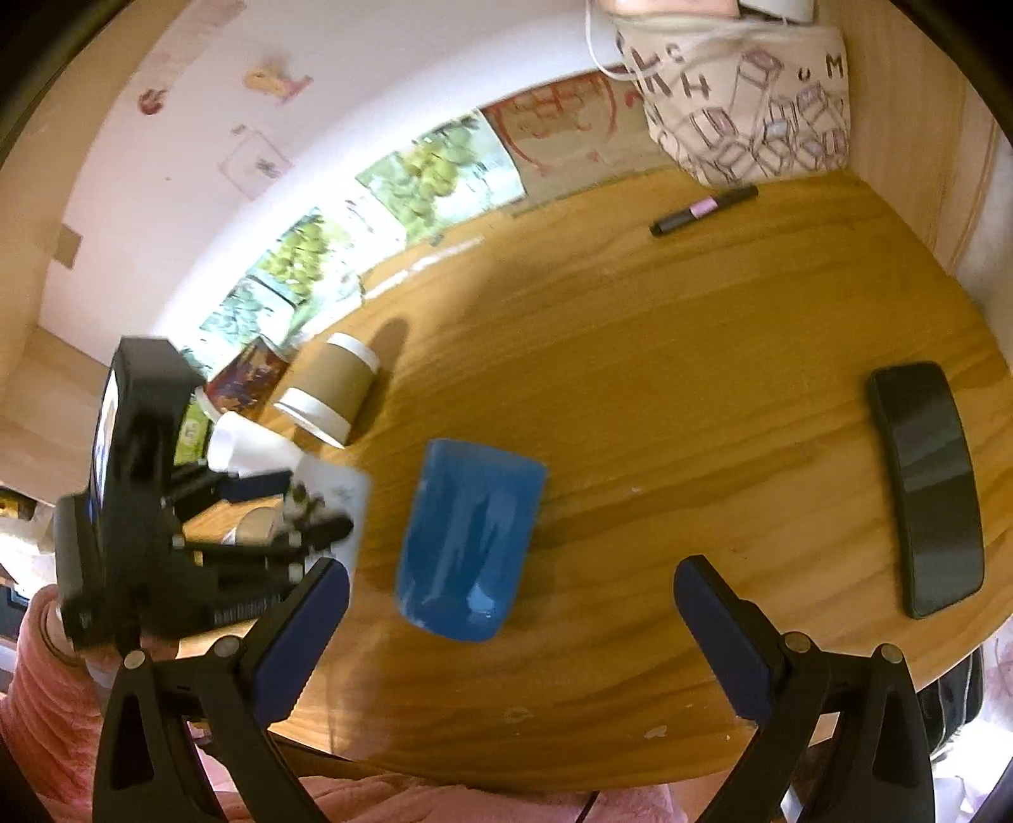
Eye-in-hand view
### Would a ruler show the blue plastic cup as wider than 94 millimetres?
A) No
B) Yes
A

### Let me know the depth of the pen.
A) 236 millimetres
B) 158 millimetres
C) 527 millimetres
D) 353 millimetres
A

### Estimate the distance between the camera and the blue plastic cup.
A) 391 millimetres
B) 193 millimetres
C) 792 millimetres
B

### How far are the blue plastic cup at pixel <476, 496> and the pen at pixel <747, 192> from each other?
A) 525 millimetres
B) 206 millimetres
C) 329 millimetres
C

